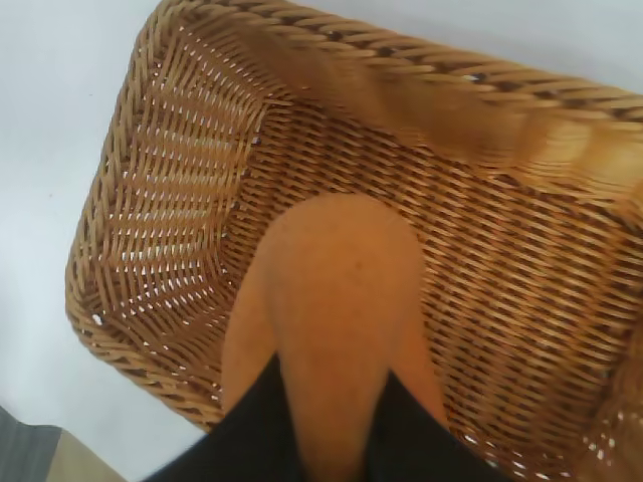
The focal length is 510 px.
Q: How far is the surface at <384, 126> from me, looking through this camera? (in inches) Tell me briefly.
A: Along the camera's viewing axis, the surface at <384, 126> is 10.4 in out.
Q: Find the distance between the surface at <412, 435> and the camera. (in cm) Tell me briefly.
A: The surface at <412, 435> has a depth from the camera of 7.6 cm.
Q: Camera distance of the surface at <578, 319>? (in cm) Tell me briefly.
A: The surface at <578, 319> lies at roughly 24.0 cm from the camera.
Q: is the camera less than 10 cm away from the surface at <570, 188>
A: Nope
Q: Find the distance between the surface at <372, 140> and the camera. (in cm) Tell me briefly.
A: The camera sees the surface at <372, 140> at a depth of 27.7 cm.
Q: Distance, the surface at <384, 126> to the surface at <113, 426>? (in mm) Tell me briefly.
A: Measured point to point, the surface at <384, 126> and the surface at <113, 426> are 269 mm apart.
